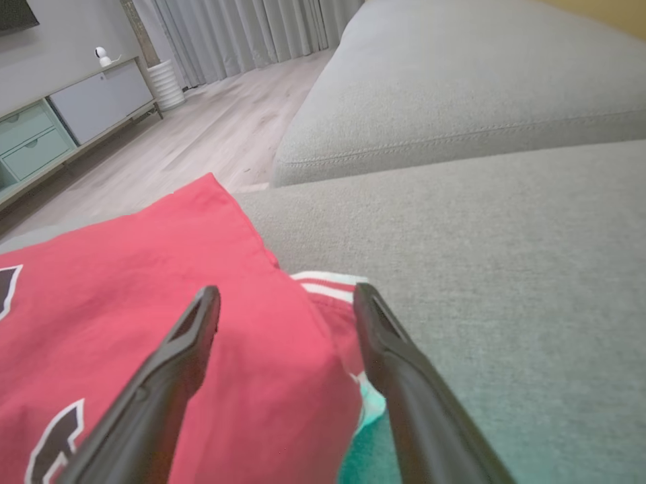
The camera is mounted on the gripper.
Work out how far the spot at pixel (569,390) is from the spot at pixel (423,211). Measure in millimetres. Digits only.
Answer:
133
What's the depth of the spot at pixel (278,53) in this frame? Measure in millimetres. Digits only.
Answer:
3338
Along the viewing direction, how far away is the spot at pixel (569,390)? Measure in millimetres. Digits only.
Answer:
122
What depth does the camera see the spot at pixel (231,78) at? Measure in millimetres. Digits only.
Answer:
3385
